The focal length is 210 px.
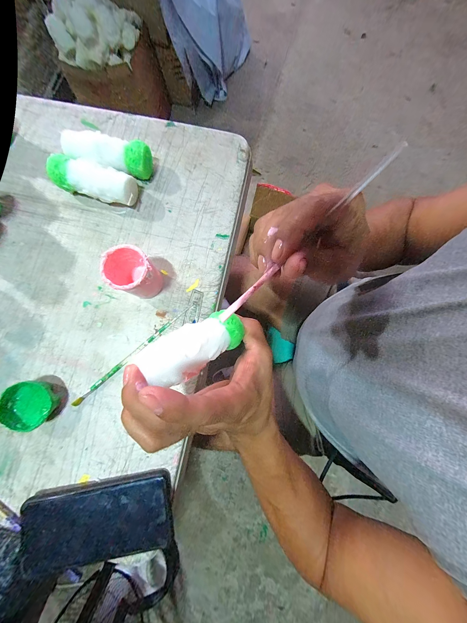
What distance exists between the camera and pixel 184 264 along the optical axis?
0.30m

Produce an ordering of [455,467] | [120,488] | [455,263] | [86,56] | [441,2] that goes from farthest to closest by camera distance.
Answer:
[441,2]
[86,56]
[120,488]
[455,263]
[455,467]

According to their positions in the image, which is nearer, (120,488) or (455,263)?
(455,263)

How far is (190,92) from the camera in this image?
3.792 ft

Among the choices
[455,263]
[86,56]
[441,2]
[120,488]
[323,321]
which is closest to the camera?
[455,263]

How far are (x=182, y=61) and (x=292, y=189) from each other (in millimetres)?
816

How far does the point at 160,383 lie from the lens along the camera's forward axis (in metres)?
0.16

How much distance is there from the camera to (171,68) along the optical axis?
1.07 meters

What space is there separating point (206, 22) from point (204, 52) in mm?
107

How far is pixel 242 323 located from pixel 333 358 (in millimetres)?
168

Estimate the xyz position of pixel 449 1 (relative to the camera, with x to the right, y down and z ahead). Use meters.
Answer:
(1.216, -1.745, 1.200)

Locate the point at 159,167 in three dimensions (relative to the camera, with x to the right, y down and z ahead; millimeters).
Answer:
(-111, -216, 320)

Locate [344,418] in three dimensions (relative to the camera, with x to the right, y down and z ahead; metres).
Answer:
(0.137, 0.132, 0.263)

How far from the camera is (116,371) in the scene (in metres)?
0.27

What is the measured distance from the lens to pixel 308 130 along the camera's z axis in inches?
48.21

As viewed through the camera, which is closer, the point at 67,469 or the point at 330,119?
the point at 67,469

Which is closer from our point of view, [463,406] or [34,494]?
[463,406]

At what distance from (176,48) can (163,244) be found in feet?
4.48

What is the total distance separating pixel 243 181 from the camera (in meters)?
0.32

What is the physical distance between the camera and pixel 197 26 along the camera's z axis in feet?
3.39

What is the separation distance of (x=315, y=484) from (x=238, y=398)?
0.23 metres

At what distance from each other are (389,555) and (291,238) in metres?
0.31

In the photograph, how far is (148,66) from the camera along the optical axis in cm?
100.2
